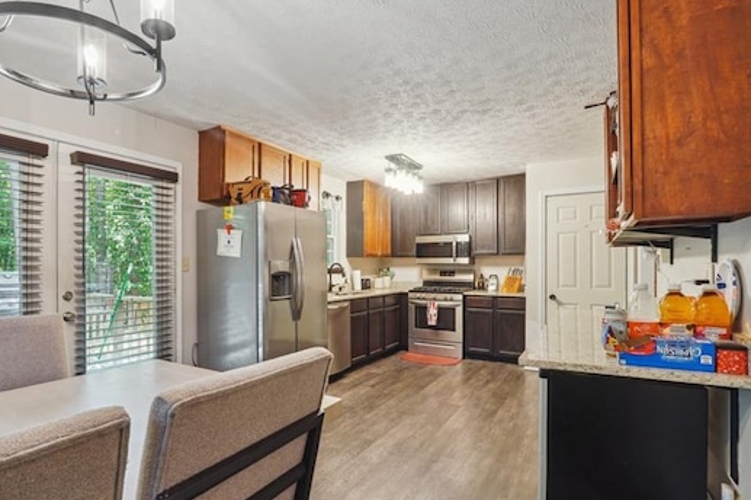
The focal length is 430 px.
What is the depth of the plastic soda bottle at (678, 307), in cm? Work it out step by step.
Endpoints: (676, 284), (676, 335)
Real size ~ 18.4 cm
Size in the image = 335 - 284 = 51 px
Distance = focal length * real size / size in the image = 430 * 18.4 / 51 = 155.1 cm
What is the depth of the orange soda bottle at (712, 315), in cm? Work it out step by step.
Endpoints: (713, 285), (713, 338)
Real size ~ 17.9 cm
Size in the image = 338 - 285 = 53 px
Distance = focal length * real size / size in the image = 430 * 17.9 / 53 = 145.2 cm
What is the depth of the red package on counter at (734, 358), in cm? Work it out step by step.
Endpoints: (732, 342), (732, 375)
Real size ~ 10.1 cm
Size in the image = 375 - 342 = 33 px
Distance = focal length * real size / size in the image = 430 * 10.1 / 33 = 131.6 cm
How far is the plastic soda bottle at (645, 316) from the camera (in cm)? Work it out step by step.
Endpoints: (643, 283), (643, 350)
Real size ~ 24.1 cm
Size in the image = 350 - 283 = 67 px
Distance = focal length * real size / size in the image = 430 * 24.1 / 67 = 154.7 cm
